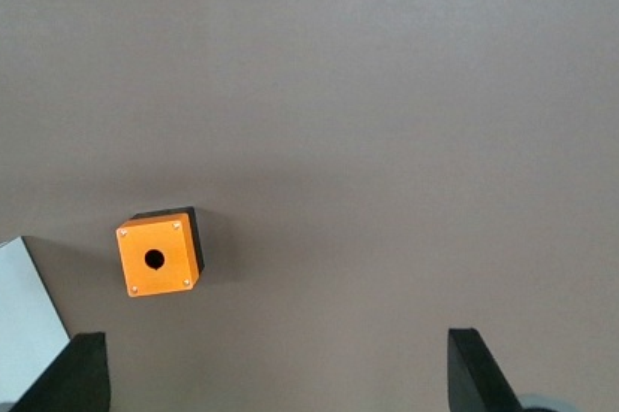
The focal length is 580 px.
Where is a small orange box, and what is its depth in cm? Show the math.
Pixel: (160, 256)
Opposite edges: (154, 213), (166, 291)
Apparent size = √((166 - 154)² + (291 - 213)²) = 79 px
Physical size ≈ 8.5 cm
Distance = focal length × physical size / apparent size = 580 × 8.5 / 79 = 62.4 cm
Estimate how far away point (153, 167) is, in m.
0.672
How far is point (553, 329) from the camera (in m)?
0.683
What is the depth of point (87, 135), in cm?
66.9
